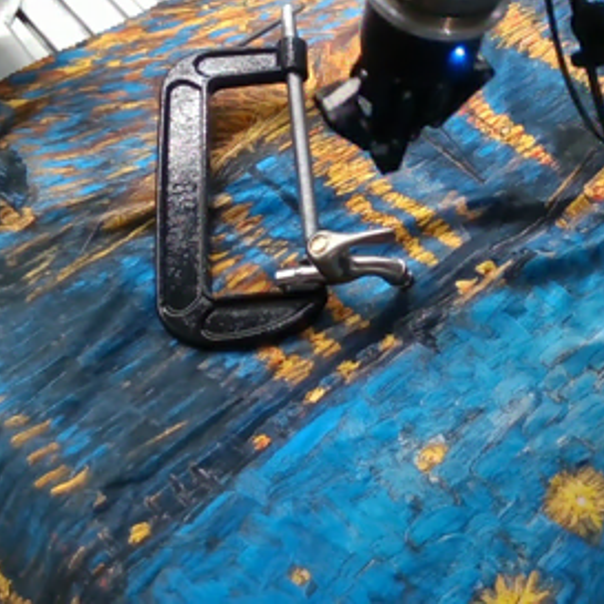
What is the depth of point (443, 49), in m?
0.585
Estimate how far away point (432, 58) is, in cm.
59.1
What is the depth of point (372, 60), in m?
0.611
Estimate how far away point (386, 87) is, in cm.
63.2
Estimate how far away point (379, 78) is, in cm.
62.2
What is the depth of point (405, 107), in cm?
65.1
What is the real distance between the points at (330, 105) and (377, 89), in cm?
3.0
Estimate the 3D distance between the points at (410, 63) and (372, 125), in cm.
9.1
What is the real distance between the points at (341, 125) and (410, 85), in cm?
5.0
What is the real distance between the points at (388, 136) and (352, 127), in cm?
3.8
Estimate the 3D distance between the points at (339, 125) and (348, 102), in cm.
1.5
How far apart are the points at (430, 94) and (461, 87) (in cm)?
3.8
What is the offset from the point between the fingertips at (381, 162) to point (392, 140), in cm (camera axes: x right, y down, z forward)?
0.9, -1.3, -4.4
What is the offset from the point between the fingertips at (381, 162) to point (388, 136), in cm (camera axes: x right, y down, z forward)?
0.6, -1.5, -5.0
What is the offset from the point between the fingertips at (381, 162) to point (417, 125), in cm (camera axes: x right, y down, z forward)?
2.5, -2.3, -4.4
